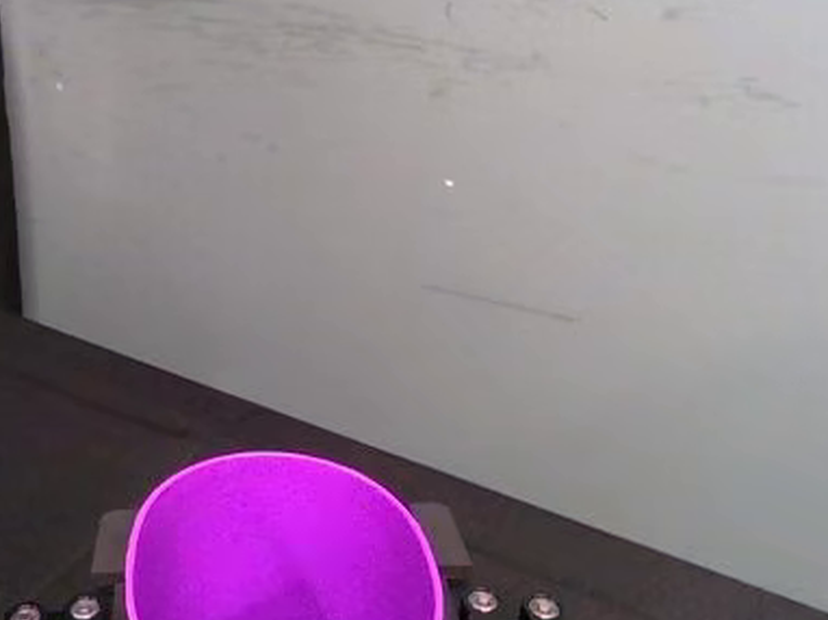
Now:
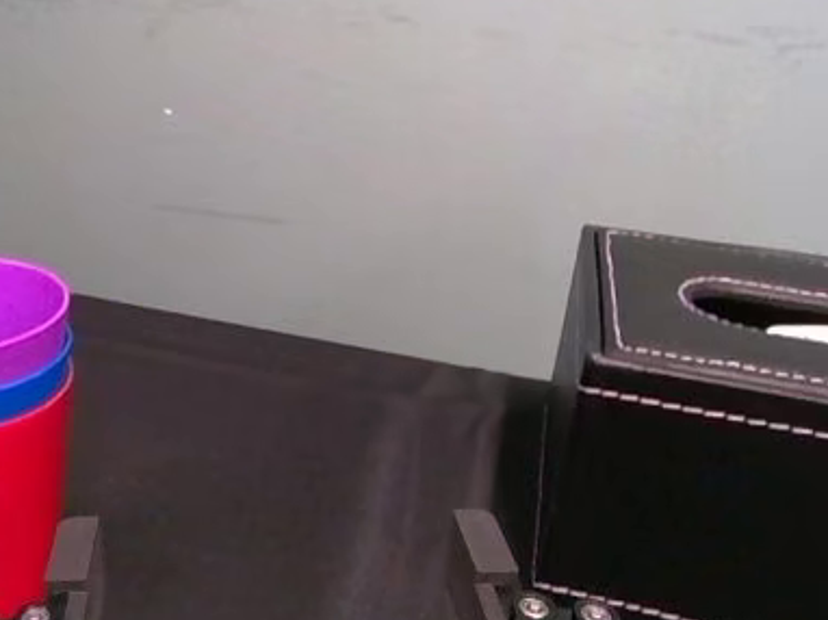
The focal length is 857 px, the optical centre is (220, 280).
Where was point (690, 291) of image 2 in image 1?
out of view
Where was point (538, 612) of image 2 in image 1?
on the gripper
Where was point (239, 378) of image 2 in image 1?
[570, 610]
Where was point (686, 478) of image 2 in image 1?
out of view
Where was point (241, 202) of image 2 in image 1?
[526, 293]
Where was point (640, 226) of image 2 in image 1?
out of view
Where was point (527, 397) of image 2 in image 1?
out of view
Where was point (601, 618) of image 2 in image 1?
on the gripper
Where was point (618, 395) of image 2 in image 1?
out of view
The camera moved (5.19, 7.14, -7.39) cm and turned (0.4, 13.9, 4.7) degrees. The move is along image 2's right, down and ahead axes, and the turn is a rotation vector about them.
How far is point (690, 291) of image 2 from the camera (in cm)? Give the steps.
Match in image 1: out of view, so can't triangulate
Estimated depth ≈ 29.5 cm
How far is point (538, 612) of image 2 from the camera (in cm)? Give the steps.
Match in image 1: it moves with the camera, so can't triangulate
Estimated depth ≈ 15.1 cm
